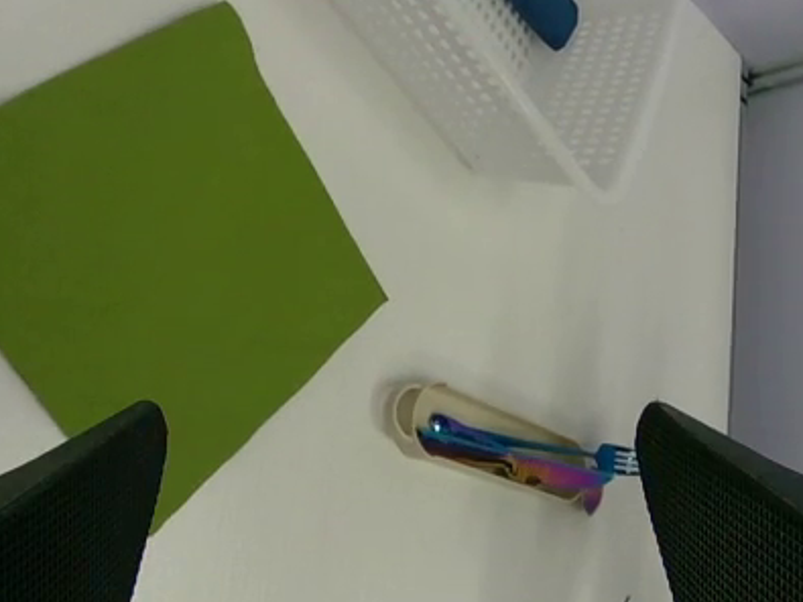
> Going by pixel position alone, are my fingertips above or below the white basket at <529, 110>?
The fingertips appear below the white basket at <529, 110> in the frame.
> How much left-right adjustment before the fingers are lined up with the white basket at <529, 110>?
About 6.9 cm right, I think.
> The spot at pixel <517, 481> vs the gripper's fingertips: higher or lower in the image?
In the image, the spot at pixel <517, 481> appears lower than the gripper's fingertips.
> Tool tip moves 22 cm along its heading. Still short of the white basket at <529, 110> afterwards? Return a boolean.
True
